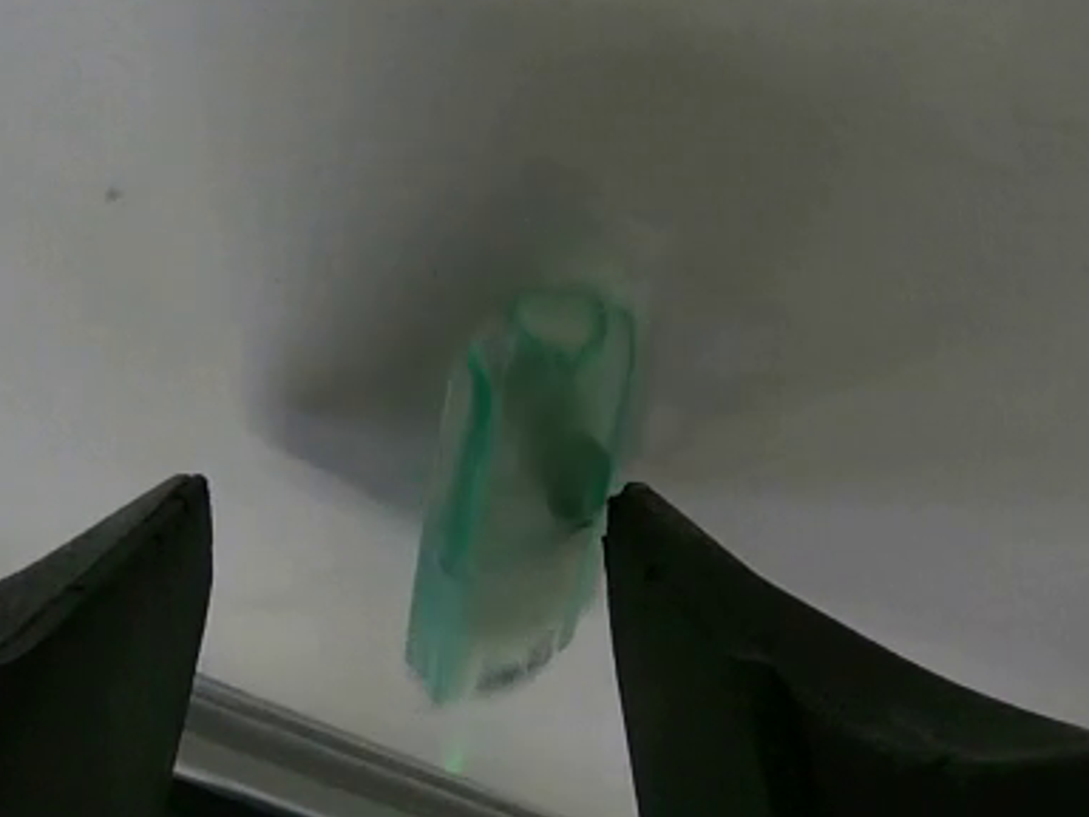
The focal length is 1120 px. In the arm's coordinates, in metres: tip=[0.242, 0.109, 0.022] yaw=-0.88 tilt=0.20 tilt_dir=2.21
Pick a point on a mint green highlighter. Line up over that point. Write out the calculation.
Mint green highlighter: pixel (540, 395)
Going straight down, the gripper lands at: (420, 443)
Gap right in the image ≈ 0.017 m
Gap up in the image ≈ 0.026 m
Image right, in the arm's axes = (cos(yaw), sin(yaw)) = (cos(-0.88), sin(-0.88)) = (0.637, -0.771)
Image up, in the arm's axes = (-sin(yaw), cos(yaw)) = (0.771, 0.637)
Move = gap right × image right + gap up × image up = 0.017 × (0.637, -0.771) + 0.026 × (0.771, 0.637) = (0.031, 0.003) m
New position = tip + move = (0.242, 0.109) + (0.031, 0.003) = (0.273, 0.112) m
Length of the move = √(0.031² + 0.003²) = 0.031 m
Lined up before moving (within 0.02 m)? 0.031 ≥ 0.02, so no
